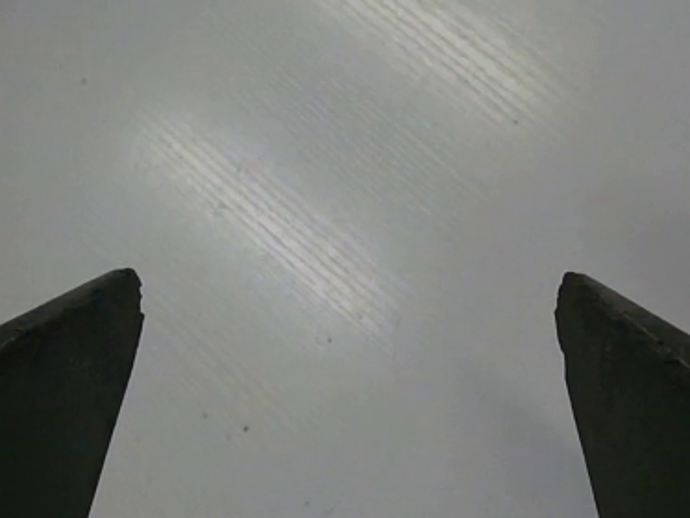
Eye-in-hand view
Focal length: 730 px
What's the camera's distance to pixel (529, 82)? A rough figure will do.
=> Roughly 30 centimetres from the viewpoint.
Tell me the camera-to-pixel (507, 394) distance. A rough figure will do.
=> 30 centimetres from the camera.
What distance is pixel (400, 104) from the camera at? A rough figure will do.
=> About 32 centimetres.
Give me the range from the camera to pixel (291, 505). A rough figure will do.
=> Close to 35 centimetres.
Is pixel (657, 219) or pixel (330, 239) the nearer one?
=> Pixel (657, 219) is nearer the lens.
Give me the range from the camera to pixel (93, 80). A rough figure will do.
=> Roughly 38 centimetres.
